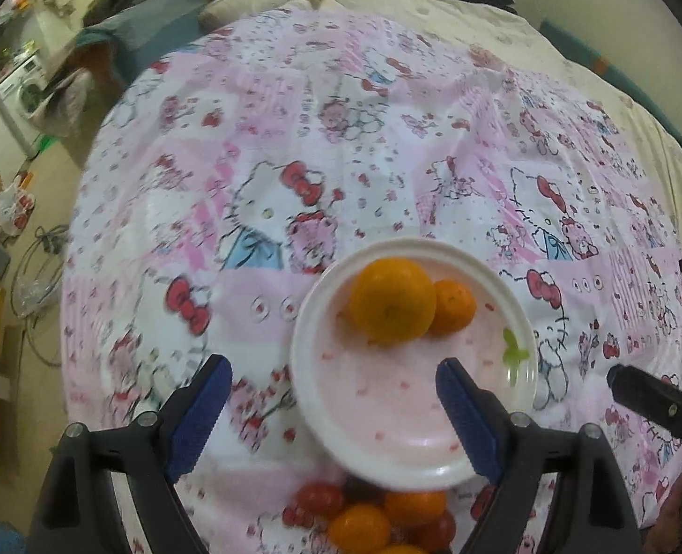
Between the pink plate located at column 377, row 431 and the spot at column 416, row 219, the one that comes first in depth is the pink plate located at column 377, row 431.
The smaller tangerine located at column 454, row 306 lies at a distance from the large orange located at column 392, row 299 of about 0.058 m.
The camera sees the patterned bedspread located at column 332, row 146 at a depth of 0.304 m.
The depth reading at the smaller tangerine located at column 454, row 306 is 0.209 m.
